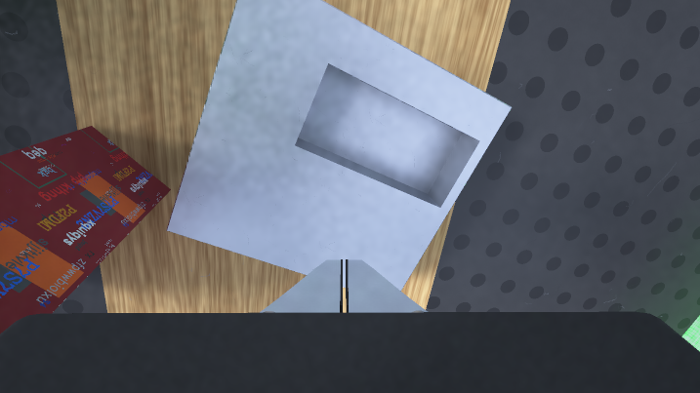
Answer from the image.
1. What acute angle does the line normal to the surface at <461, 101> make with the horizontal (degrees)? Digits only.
90
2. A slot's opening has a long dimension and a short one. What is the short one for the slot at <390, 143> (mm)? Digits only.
39
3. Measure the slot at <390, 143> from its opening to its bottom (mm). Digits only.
22
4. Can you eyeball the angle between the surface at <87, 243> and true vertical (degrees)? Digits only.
0
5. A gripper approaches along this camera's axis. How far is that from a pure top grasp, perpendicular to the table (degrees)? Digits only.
22
